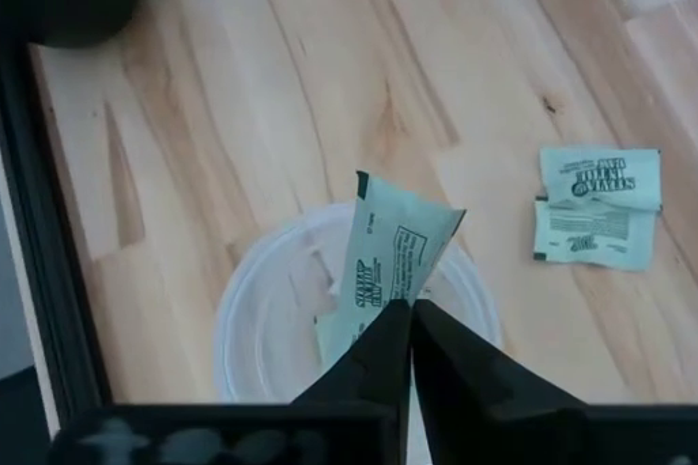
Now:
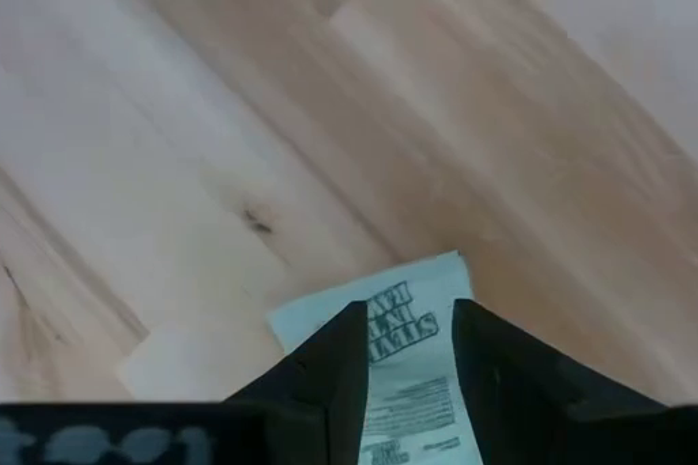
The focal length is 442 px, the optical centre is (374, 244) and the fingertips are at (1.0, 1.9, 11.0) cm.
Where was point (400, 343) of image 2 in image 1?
[611, 188]
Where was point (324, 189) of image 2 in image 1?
[592, 99]
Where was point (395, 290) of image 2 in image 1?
[616, 160]
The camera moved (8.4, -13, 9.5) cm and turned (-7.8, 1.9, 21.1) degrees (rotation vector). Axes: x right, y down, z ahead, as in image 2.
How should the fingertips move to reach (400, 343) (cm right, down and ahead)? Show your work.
In image 1: (611, 188)
Lens distortion: small
Without the rotation = (611, 188) rotated by (7.8, -1.9, -21.1) degrees = (554, 46)
Shift in y = 46 - 343 = -297 px
Pixels from centre = 46 - 244 = -198 px
Depth = (focal length * move down - pixels from centre * move ahead) / shift = (442 * (-13) - (-198) * 9.5) / (-297) = (-5746 - (-1881)) / (-297) = -3865 / (-297) = 13.0 cm
Right of the camera = (x - centre x) * depth / focal length = (400 - 374) * 13.0 / 442 = 0.8 cm
Down from the camera = (y - centre y) * depth / focal length = (343 - 244) * 13.0 / 442 = 2.9 cm
From the fingertips = (right, down, depth) - fingertips = (0.8, 2.9, 13.0) - (1.0, 1.9, 11.0) = (-0.2, 1.0, 2.0) cm
Between the fingers? no
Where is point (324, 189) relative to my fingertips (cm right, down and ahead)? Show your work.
In image 1: (592, 99)
Lens distortion: small
Without the rotation = (592, 99) rotated by (7.8, -1.9, -21.1) degrees = (507, -39)
Shift in y = -39 - 189 = -228 px
Pixels from centre = -39 - 244 = -283 px
Depth = (focal length * move down - pixels from centre * move ahead) / shift = (442 * (-13) - (-283) * 9.5) / (-228) = (-5746 - (-2688.5)) / (-228) = -3057.5 / (-228) = 13.4 cm
Right of the camera = (x - centre x) * depth / focal length = (324 - 374) * 13.4 / 442 = -1.5 cm
Down from the camera = (y - centre y) * depth / focal length = (189 - 244) * 13.4 / 442 = -1.7 cm
From the fingertips = (right, down, depth) - fingertips = (-1.5, -1.7, 13.4) - (1.0, 1.9, 11.0) = (-2.5, -3.6, 2.4) cm
Between the fingers? no
